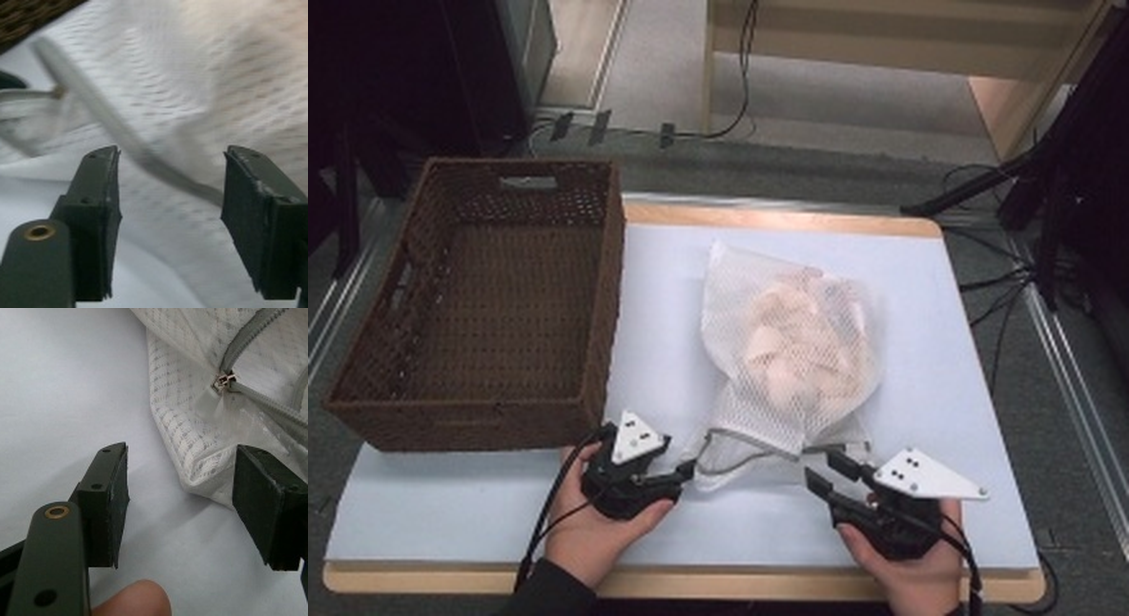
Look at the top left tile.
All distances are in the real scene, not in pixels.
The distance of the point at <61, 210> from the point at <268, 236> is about 4.4 cm.
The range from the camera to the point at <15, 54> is 31.4 cm.
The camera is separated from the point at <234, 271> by 15.0 cm.
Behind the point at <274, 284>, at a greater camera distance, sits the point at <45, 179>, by 12.6 cm.
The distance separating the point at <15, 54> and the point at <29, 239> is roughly 28.8 cm.
